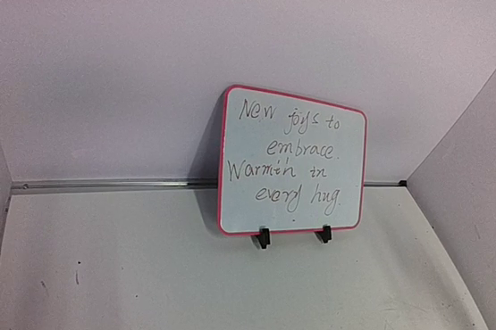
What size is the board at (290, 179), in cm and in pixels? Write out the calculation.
Actual size ≈ 27.6 cm
Endpoints: (288, 231), (295, 95)
Apparent size = sqrt((295 - 288)^2 + (231 - 95)^2) = 136 px
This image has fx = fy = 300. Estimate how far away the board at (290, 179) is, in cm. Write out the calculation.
Distance from the camera = focal length * actual size / apparent size = 300 * 27.6 / 136 = 60.9 cm
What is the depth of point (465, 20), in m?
0.522
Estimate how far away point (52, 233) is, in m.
0.448
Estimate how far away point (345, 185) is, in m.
0.678
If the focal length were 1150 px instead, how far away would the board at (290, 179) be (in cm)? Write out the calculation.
Distance from the camera = focal length * actual size / apparent size = 1150 * 27.6 / 136 = 233.4 cm
